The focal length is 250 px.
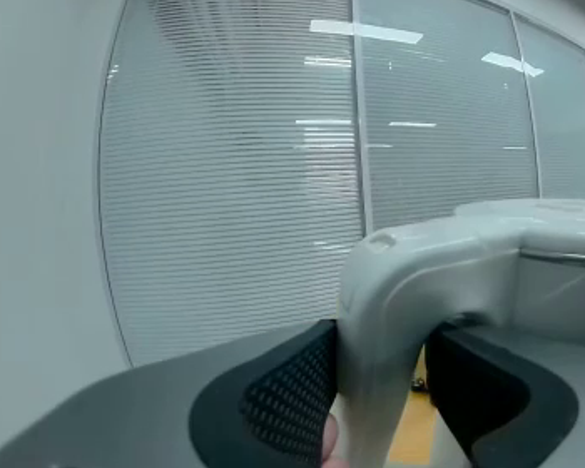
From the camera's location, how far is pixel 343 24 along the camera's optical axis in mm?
853

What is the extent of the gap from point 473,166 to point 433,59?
0.56m

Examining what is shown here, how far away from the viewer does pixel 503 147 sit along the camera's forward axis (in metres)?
0.92

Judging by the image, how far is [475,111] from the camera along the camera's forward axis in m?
0.90

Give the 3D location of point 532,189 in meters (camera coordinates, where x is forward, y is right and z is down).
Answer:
(0.953, 1.294, -0.214)

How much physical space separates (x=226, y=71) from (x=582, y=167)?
7.233 ft

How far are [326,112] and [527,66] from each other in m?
1.33

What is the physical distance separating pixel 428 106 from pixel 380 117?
25.4cm

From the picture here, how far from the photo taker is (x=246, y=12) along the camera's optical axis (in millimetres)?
839

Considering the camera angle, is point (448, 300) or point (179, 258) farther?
point (179, 258)

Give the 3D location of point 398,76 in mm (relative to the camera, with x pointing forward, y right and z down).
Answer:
(887, 423, -688)

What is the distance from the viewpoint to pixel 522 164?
3.068ft

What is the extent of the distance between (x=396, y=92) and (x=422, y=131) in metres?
0.20

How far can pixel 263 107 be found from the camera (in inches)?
35.36

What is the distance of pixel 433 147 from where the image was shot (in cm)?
92.9

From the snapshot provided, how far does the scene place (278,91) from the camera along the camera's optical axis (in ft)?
2.92

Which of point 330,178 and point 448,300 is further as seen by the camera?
point 330,178

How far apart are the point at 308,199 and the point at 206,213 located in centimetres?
37.2

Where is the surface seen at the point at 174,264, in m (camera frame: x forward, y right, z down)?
(0.961, -0.436, 0.117)

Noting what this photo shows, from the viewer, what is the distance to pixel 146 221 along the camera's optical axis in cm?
93.6

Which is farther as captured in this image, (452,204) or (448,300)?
(452,204)
